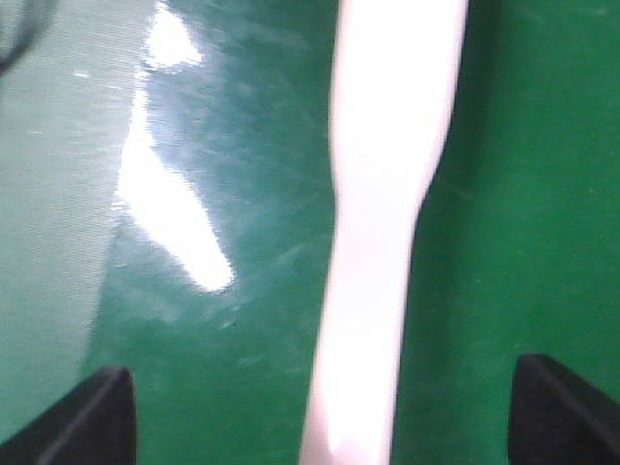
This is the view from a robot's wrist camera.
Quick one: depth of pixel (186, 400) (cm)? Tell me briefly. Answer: It's 26.0 cm away.
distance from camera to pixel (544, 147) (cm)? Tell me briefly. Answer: I'd estimate 25.6 cm.
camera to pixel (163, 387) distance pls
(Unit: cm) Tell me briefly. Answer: Somewhere near 26.1 cm.
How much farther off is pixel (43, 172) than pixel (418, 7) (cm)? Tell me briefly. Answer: I'd say 6.1 cm.
